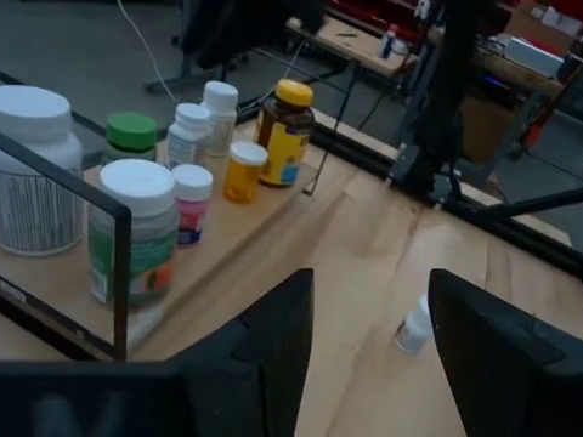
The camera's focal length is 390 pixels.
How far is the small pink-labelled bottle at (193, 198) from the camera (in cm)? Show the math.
Real size ≈ 8.0 cm
Endpoints: (191, 164), (197, 242)
Apparent size = sqrt((197 - 191)^2 + (242 - 164)^2) = 78 px
Distance = focal length * real size / apparent size = 390 * 8.0 / 78 = 40.0 cm
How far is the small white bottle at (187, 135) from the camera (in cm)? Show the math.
Real size ≈ 4.6 cm
Endpoints: (168, 135), (208, 137)
Apparent size = sqrt((208 - 168)^2 + (137 - 135)^2) = 40 px
Distance = focal length * real size / apparent size = 390 * 4.6 / 40 = 44.8 cm
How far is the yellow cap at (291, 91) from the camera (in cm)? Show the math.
Real size ≈ 4.5 cm
Endpoints: (277, 87), (312, 98)
Apparent size = sqrt((312 - 277)^2 + (98 - 87)^2) = 37 px
Distance = focal length * real size / apparent size = 390 * 4.5 / 37 = 47.4 cm
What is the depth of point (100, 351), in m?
0.322
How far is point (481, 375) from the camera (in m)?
0.078
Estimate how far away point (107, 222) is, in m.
0.277
